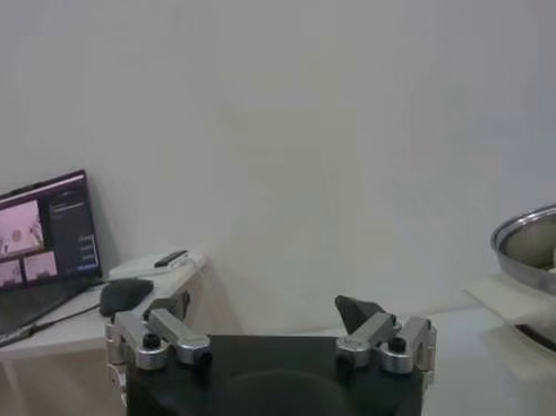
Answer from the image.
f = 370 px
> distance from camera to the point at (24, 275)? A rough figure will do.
865mm.
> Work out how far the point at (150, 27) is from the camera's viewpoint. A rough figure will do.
757mm.
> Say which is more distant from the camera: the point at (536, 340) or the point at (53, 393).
The point at (53, 393).
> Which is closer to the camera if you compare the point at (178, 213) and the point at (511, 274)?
The point at (511, 274).
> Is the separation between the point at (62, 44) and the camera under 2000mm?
Yes.
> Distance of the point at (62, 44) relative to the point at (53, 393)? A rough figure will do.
904mm.
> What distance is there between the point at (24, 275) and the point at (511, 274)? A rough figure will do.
986mm.
